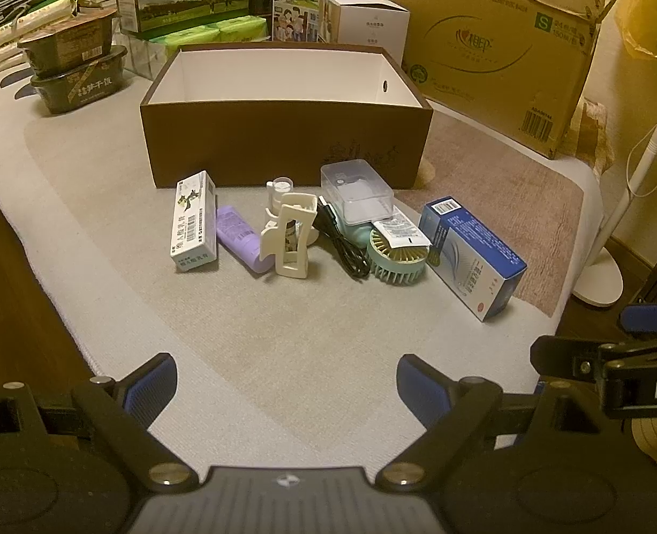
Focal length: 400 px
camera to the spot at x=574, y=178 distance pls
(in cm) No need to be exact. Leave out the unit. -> 61
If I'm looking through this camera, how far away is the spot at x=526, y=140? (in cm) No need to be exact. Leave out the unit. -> 66
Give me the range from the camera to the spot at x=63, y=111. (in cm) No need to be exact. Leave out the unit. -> 61
